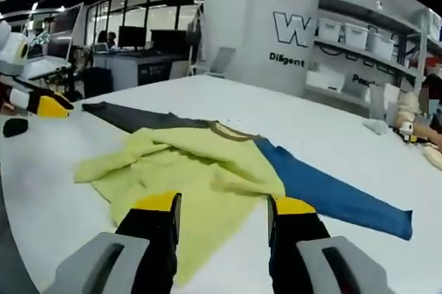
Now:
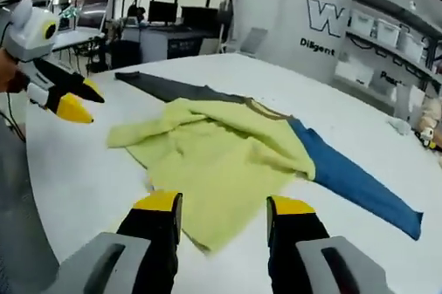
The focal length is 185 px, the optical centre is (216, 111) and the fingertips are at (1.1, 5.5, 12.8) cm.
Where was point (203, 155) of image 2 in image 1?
[165, 186]
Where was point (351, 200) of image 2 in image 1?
[327, 214]
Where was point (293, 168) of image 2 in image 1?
[260, 192]
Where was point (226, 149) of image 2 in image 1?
[189, 178]
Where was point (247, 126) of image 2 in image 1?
[210, 152]
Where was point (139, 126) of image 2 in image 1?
[103, 159]
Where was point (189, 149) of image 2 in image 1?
[151, 181]
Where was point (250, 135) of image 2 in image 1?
[213, 162]
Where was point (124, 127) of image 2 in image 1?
[89, 161]
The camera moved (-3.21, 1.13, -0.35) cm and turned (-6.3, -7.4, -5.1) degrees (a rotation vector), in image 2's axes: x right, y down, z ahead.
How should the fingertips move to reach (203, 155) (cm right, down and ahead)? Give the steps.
Match in image 1: (165, 186)
Lens distortion: too large to triangulate
Depth by eye ≈ 28.3 cm
Right of the camera ≈ -1.9 cm
Down from the camera ≈ 7.0 cm
From the fingertips = (right, down, depth) − fingertips = (-1.9, 7.0, 28.3) − (1.1, 5.5, 12.8) = (-3.0, 1.5, 15.5) cm
Would closing now pinch that exact spot? no
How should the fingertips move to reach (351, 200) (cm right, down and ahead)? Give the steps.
Match in image 1: (327, 214)
Lens distortion: too large to triangulate
Depth by eye ≈ 22.6 cm
Right of the camera ≈ 23.2 cm
Down from the camera ≈ 15.3 cm
From the fingertips = (right, down, depth) − fingertips = (23.2, 15.3, 22.6) − (1.1, 5.5, 12.8) = (22.1, 9.8, 9.8) cm
Would closing now pinch that exact spot? no
